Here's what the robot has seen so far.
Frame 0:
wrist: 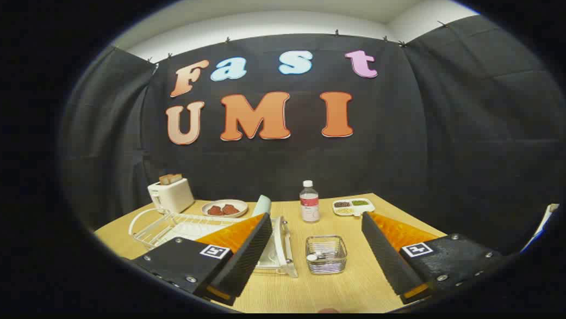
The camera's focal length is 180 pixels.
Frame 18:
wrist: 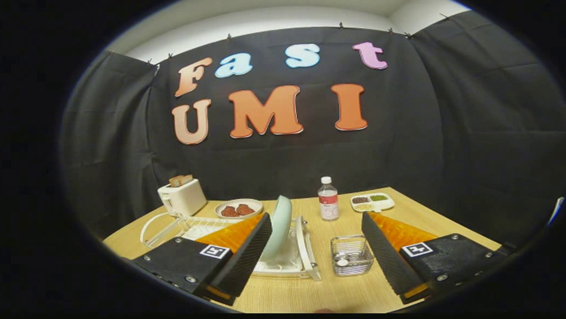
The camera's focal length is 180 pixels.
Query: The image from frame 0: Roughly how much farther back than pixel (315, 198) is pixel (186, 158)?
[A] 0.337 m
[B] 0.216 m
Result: A
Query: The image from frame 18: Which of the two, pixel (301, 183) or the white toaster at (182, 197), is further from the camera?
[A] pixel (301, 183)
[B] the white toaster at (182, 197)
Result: A
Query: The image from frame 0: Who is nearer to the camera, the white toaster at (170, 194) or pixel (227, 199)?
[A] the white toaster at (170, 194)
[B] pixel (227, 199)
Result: A
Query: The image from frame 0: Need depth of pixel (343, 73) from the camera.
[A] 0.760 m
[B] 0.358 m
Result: A
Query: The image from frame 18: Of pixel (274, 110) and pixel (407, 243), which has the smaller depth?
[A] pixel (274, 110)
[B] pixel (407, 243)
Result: B
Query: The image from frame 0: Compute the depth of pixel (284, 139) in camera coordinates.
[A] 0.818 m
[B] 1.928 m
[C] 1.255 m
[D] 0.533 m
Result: A
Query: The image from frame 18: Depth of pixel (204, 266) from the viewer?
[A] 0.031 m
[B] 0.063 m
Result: B
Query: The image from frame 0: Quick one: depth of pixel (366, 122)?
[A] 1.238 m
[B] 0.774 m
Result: B
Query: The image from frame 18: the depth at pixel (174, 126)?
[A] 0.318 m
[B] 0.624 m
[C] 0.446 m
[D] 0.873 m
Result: D
